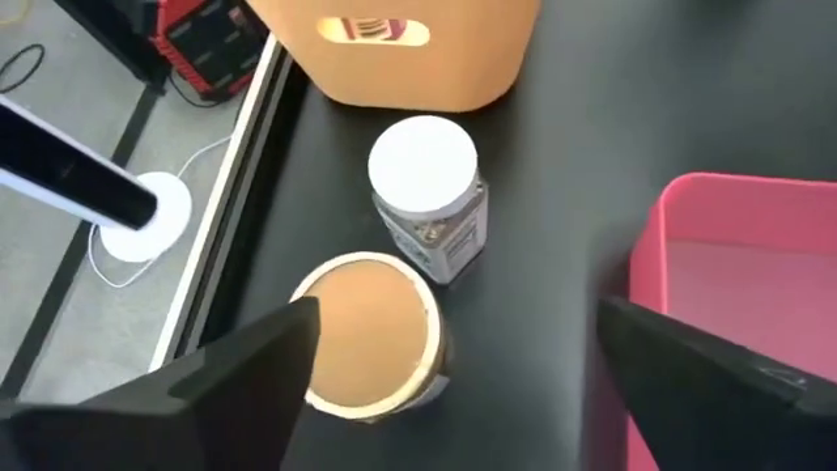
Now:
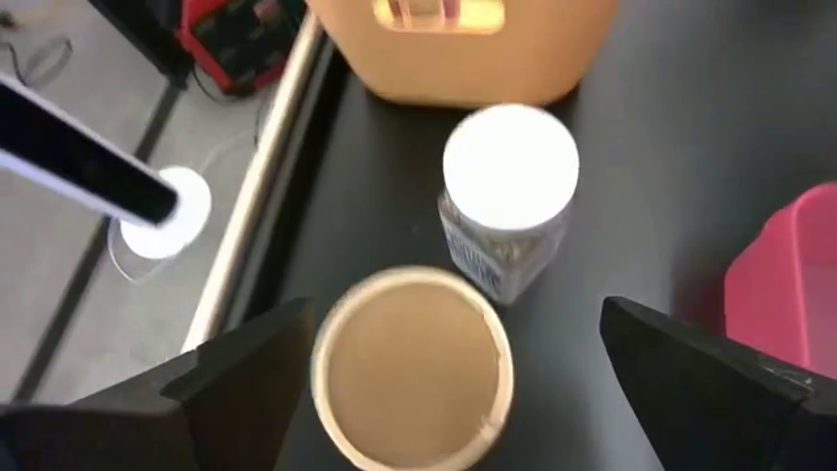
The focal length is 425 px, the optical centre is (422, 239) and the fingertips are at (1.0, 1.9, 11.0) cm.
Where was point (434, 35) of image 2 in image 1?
[375, 46]
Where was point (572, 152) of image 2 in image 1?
[471, 153]
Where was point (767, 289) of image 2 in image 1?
[649, 261]
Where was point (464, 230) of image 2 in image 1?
[393, 218]
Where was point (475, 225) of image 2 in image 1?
[399, 212]
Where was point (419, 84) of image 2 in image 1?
[368, 91]
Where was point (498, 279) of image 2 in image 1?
[427, 257]
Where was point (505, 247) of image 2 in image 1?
[425, 229]
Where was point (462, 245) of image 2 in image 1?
[396, 231]
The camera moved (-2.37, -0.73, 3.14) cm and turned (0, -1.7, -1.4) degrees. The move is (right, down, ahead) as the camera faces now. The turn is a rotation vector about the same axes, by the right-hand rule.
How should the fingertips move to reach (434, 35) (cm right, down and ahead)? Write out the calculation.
In image 1: (375, 46)
Lens distortion: small
Without the rotation = (375, 46) rotated by (0, 1.7, 1.4) degrees = (392, 46)
Shift in x = 392 - 434 = -42 px
Pixels from centre = 392 - 422 = -30 px
Depth = (focal length * move right - pixels from centre * move ahead) / shift = (425 * (-2.37) - (-30) * 3.14) / (-42) = (-1007.25 - (-94.2)) / (-42) = -913.05 / (-42) = 21.7 cm
Right of the camera = (x - centre x) * depth / focal length = (434 - 422) * 21.7 / 425 = 0.6 cm
Down from the camera = (y - centre y) * depth / focal length = (35 - 239) * 21.7 / 425 = -10.4 cm
From the fingertips = (right, down, depth) - fingertips = (0.6, -10.4, 21.7) - (1.0, 1.9, 11.0) = (-0.4, -12.3, 10.7) cm
Between the fingers? no
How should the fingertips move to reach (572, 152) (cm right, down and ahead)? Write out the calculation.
In image 1: (471, 153)
Lens distortion: small
Without the rotation = (471, 153) rotated by (0, 1.7, 1.4) degrees = (486, 154)
Shift in x = 486 - 572 = -86 px
Pixels from centre = 486 - 422 = 64 px
Depth = (focal length * move right - pixels from centre * move ahead) / shift = (425 * (-2.37) - 64 * 3.14) / (-86) = (-1007.25 - 200.96) / (-86) = -1208.21 / (-86) = 14.0 cm
Right of the camera = (x - centre x) * depth / focal length = (572 - 422) * 14.0 / 425 = 4.9 cm
Down from the camera = (y - centre y) * depth / focal length = (152 - 239) * 14.0 / 425 = -2.9 cm
From the fingertips = (right, down, depth) - fingertips = (4.9, -2.9, 14.0) - (1.0, 1.9, 11.0) = (3.9, -4.8, 3.0) cm
Between the fingers? no
